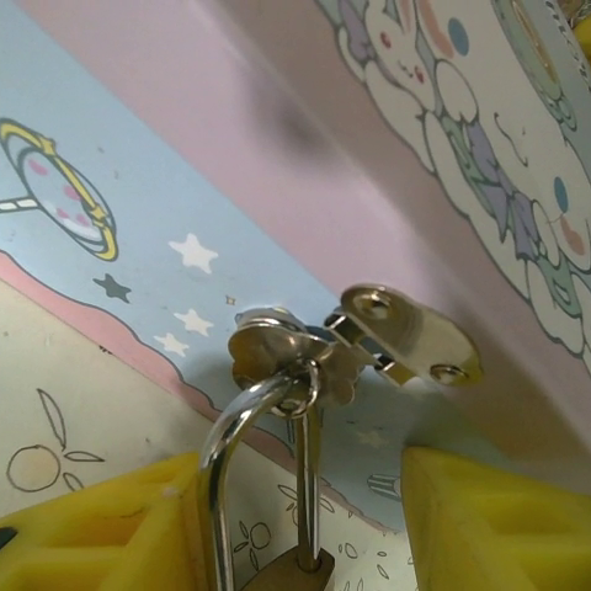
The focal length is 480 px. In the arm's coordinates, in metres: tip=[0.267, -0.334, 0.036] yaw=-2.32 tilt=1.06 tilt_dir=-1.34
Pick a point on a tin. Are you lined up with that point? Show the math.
Tin: pixel (88, 148)
Spot straight below the gripper: (310, 471)
Offset right in the image ≈ -0.055 m
Offset up in the image ≈ 0.037 m
Image right, in the arm's axes = (cos(yaw), sin(yaw)) = (cos(-2.32), sin(-2.32)) = (-0.681, -0.732)
Image up, in the arm's axes = (-sin(yaw), cos(yaw)) = (0.732, -0.681)
Move = offset right × image right + offset up × image up = -0.055 × (-0.681, -0.732) + 0.037 × (0.732, -0.681) = (0.065, 0.015) m
Target = tip + move = (0.267, -0.334) + (0.065, 0.015) = (0.332, -0.319) m
Distance to move = √(0.065² + 0.015²) = 0.067 m
Lined up (within 0.02 m)? 0.067 ≥ 0.02, so no
